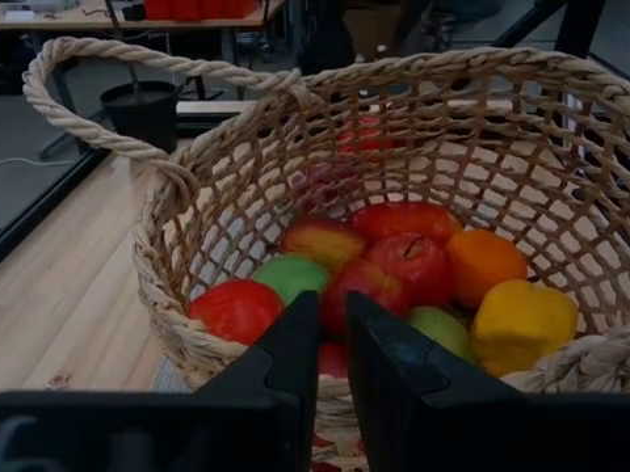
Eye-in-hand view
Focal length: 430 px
1. Can you see the basket? Answer yes or no.
Yes.
